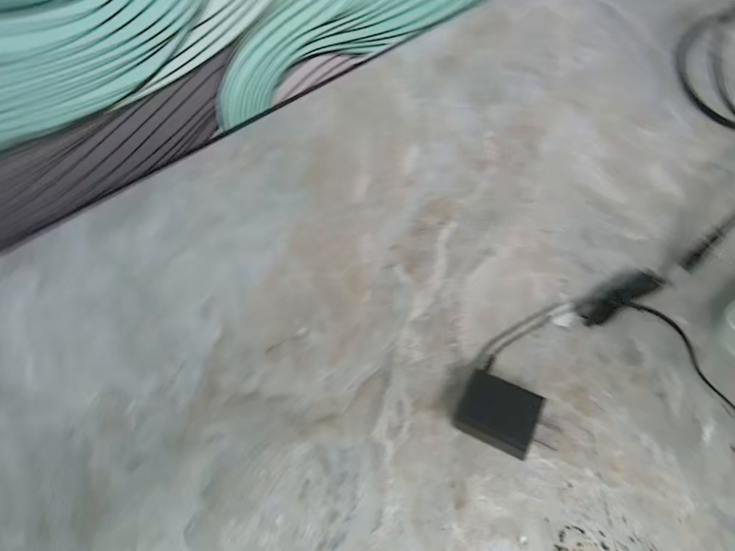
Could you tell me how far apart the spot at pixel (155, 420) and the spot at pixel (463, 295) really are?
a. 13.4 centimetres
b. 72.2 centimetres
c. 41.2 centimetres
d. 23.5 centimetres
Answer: d
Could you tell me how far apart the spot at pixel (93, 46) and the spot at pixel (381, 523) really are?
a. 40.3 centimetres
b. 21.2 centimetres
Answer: a
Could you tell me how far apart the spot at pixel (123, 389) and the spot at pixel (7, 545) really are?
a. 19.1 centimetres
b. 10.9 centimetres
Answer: b
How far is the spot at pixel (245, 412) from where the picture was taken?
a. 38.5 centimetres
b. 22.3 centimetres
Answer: a
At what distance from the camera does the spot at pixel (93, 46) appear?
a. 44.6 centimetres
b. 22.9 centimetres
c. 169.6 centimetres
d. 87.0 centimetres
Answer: a
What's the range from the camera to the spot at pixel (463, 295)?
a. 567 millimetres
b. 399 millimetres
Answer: b
